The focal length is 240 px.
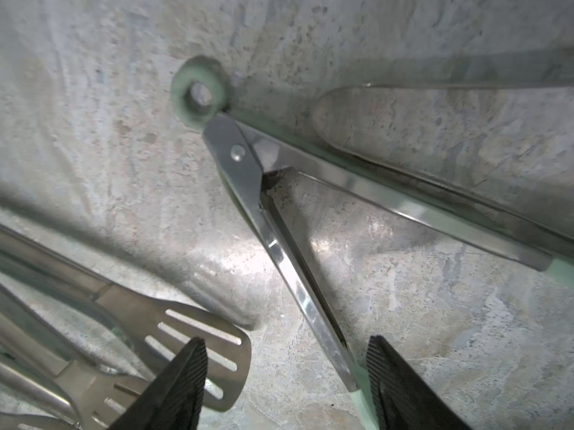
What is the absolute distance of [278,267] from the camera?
10.9 cm

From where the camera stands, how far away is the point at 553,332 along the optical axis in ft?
0.45

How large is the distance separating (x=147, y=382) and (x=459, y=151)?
9.08 inches

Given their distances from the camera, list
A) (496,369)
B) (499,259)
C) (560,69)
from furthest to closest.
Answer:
1. (496,369)
2. (499,259)
3. (560,69)

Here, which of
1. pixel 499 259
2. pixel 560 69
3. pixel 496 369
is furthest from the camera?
pixel 496 369

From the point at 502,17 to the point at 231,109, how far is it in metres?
0.11

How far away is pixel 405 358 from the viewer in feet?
0.49

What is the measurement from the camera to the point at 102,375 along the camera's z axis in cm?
15.9

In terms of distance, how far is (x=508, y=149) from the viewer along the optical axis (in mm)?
104

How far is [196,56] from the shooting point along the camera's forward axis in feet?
0.33

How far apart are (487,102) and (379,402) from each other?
0.378 feet

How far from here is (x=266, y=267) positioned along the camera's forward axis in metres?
0.13

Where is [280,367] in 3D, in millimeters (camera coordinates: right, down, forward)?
(-5, 94, 161)

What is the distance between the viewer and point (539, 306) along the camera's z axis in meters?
0.13

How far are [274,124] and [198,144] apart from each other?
0.122ft

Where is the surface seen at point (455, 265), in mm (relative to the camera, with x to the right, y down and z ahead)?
(86, 24, 126)

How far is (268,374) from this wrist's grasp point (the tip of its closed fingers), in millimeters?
86

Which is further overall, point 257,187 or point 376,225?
point 376,225

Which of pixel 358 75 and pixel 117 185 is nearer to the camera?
pixel 358 75

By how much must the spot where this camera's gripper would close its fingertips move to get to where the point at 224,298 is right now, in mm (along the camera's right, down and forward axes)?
(-36, -3, 47)

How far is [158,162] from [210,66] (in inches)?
1.93

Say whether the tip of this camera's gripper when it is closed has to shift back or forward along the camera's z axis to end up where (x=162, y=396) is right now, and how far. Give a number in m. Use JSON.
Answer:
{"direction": "back", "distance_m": 0.029}

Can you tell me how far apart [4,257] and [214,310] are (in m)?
0.10

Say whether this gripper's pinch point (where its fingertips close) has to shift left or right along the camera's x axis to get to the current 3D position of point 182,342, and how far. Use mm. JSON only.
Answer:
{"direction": "left", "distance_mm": 54}

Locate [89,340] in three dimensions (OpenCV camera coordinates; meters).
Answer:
(-0.137, 0.081, 0.165)

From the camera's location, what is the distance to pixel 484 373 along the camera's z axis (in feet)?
0.49
